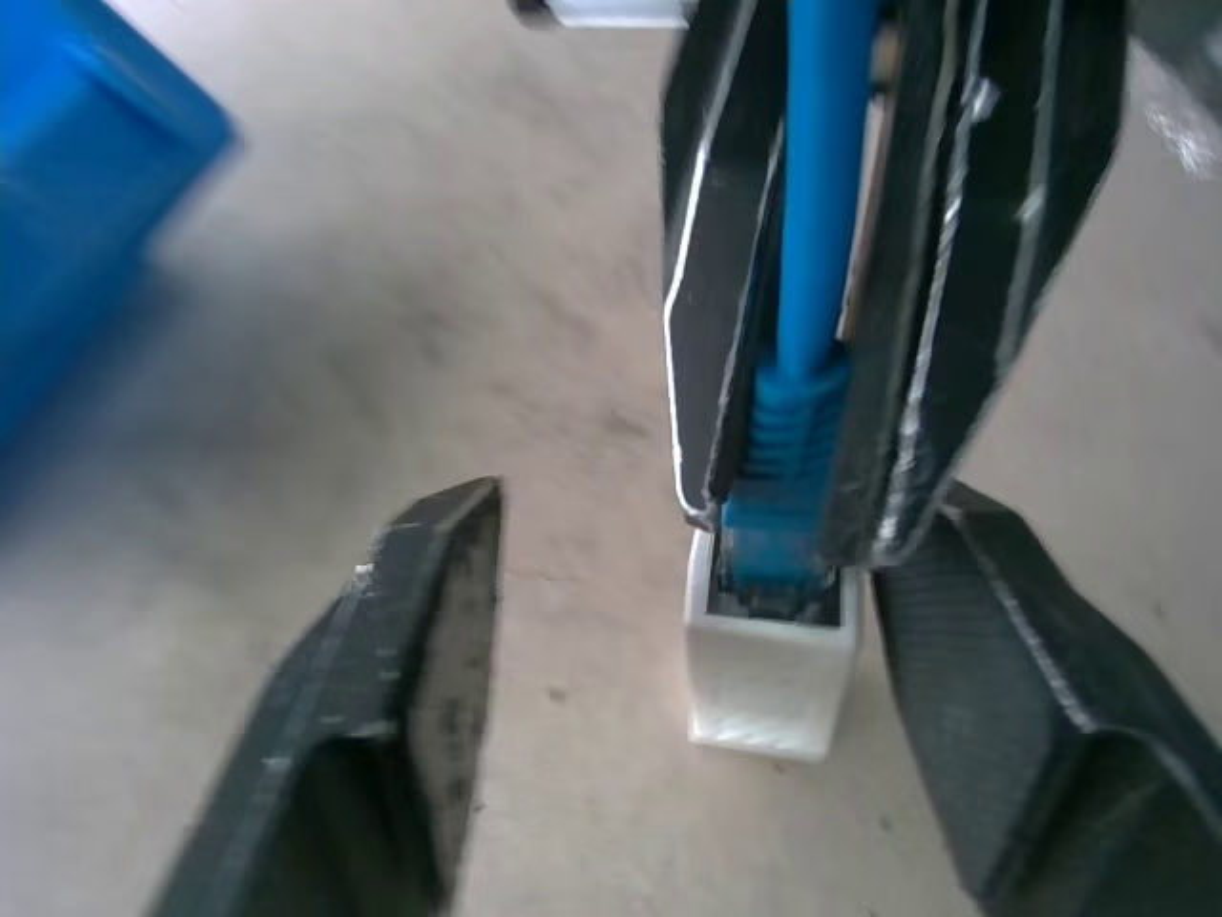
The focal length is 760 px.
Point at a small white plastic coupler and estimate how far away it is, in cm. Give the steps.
Position in the image: (768, 671)
Endpoints: (685, 634), (854, 668)
Span in pixels = sqrt((854 - 685)^2 + (668 - 634)^2) = 172 px
Actual span: about 1.9 cm
Distance = focal length * actual span / span in pixels = 760 * 1.9 / 172 = 8.4 cm
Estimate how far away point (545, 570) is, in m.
0.129
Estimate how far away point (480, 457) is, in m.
0.145
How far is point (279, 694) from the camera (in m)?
0.064
